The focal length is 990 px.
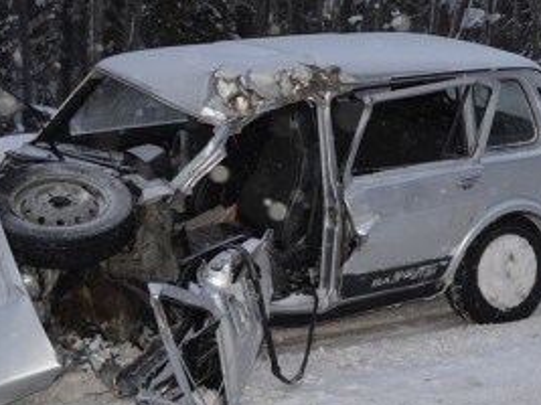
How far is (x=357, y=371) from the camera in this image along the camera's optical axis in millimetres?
5680

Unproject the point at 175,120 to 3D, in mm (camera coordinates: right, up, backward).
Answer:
(-659, 575, -6990)

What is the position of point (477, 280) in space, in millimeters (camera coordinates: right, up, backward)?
(1360, -515, -6406)

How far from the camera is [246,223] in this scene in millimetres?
6170

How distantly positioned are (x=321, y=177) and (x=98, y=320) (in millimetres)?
1497

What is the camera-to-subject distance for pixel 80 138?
6682 millimetres

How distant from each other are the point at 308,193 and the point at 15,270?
1923 millimetres

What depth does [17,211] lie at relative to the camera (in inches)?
204

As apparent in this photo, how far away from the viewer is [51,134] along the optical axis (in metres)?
6.65

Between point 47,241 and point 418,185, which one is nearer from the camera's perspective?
point 47,241

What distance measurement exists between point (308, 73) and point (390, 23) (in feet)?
67.3

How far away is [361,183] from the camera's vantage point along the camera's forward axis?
589 centimetres

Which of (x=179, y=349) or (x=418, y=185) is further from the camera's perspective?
(x=418, y=185)

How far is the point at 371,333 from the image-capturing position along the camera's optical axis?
6.45m

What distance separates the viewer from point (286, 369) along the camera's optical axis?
5715 mm

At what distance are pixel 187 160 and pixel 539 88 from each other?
100 inches

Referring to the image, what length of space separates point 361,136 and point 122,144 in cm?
179

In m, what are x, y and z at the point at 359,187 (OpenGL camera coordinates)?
(0.53, 0.09, -5.87)

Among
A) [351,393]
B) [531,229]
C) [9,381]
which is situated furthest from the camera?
[531,229]

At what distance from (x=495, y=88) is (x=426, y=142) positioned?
69 cm

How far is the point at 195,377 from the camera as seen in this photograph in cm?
475

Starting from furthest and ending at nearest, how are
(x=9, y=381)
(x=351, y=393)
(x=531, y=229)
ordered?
(x=531, y=229), (x=351, y=393), (x=9, y=381)
